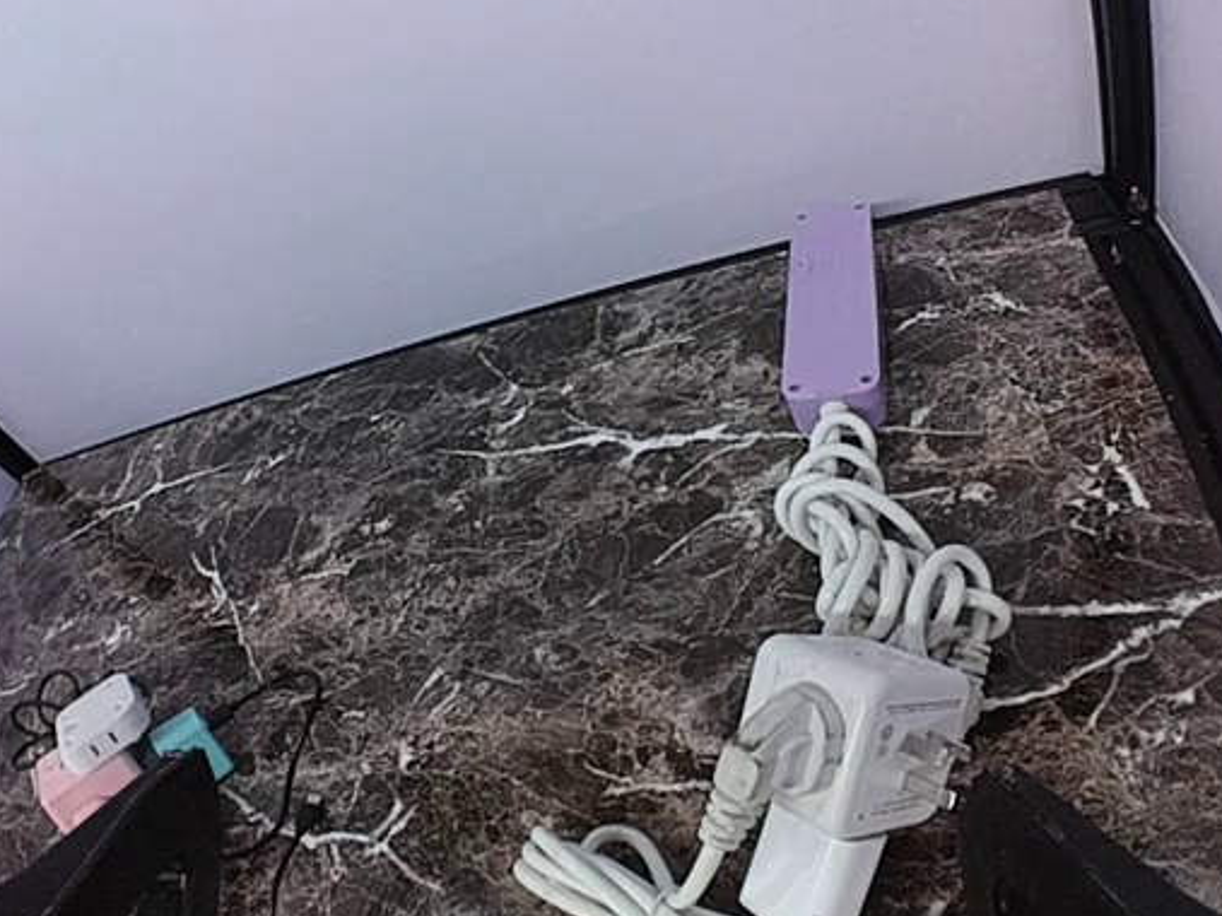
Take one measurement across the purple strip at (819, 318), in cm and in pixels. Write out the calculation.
Physical size ~ 5.1 cm
Opposite edges: (784, 320), (878, 317)
Size in pixels = sqrt((878 - 784)**2 + (320 - 317)**2) = 94 px
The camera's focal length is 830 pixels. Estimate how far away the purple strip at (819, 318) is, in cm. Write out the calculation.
Distance = focal length * physical size / size in pixels = 830 * 5.1 / 94 = 45.0 cm
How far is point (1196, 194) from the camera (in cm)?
39.3
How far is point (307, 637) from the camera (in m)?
0.464
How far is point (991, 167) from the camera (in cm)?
50.2
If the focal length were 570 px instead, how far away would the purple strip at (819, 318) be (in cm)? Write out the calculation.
Distance = focal length * physical size / size in pixels = 570 * 5.1 / 94 = 30.9 cm
